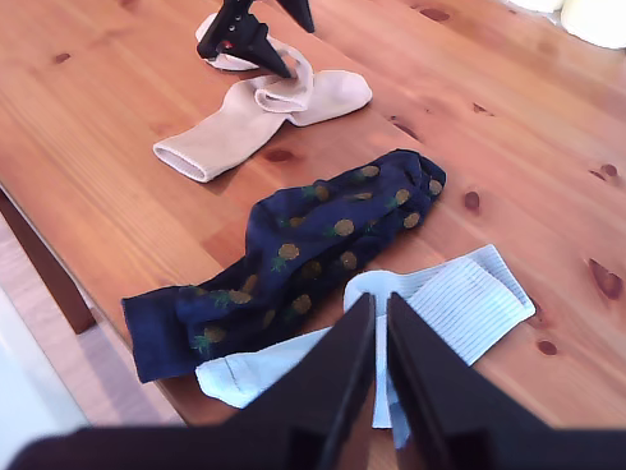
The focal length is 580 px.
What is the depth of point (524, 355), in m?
0.43
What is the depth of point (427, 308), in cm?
43.2
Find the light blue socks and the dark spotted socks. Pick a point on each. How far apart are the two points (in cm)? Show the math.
Light blue socks: pixel (447, 308), depth ≈ 43.0 cm
Dark spotted socks: pixel (299, 249), depth ≈ 42.6 cm
Difference in the image plane ≈ 11.8 cm
Depth difference = 43.0 - 42.6 = 0.4 cm
Distance = √(difference in the image plane² + depth difference²) = √(11.8² + 0.4²) = 11.8 cm
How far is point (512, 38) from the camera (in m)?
0.72
